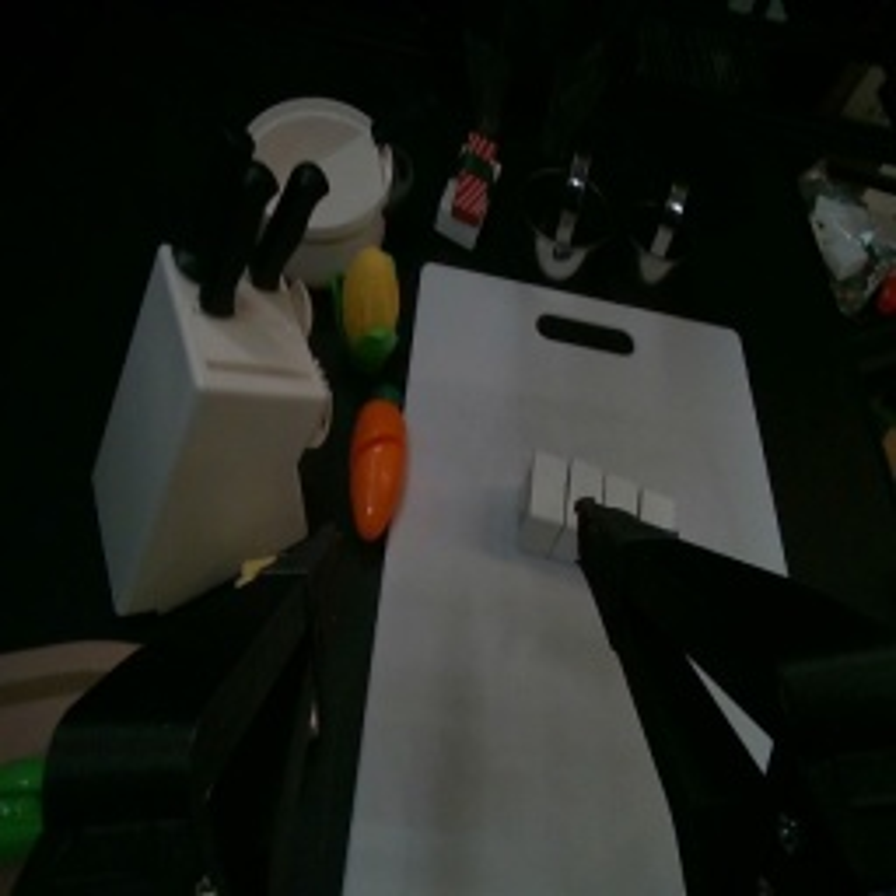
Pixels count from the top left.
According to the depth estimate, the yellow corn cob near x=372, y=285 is 36 cm from the camera.
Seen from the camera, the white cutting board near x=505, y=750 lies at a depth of 30 cm.
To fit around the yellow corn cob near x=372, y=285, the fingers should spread 3 cm.
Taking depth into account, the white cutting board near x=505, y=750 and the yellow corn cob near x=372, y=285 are 23 cm apart.
